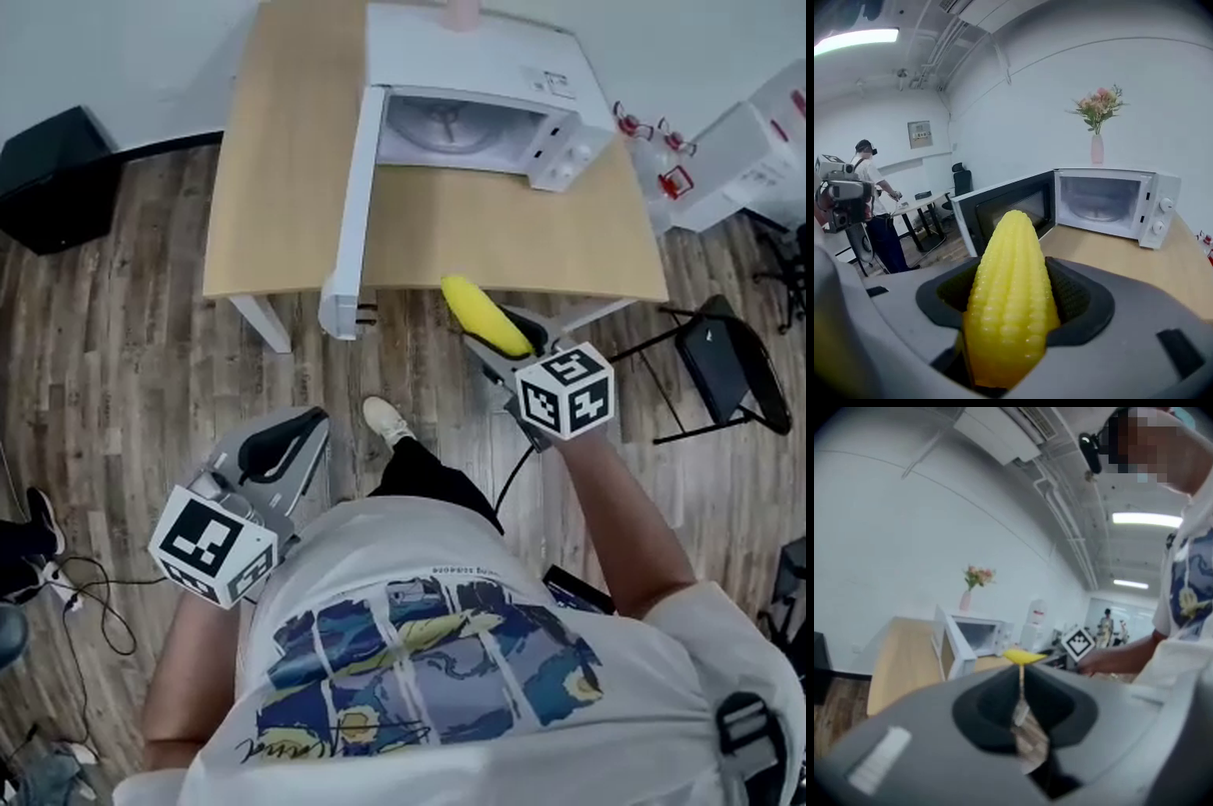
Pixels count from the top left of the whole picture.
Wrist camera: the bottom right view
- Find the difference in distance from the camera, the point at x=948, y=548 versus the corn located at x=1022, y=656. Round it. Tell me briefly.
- Looks like 0.8 metres.
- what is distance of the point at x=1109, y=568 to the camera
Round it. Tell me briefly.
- 4.0 metres, roughly.
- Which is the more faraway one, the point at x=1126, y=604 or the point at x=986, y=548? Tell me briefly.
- The point at x=1126, y=604 is further.
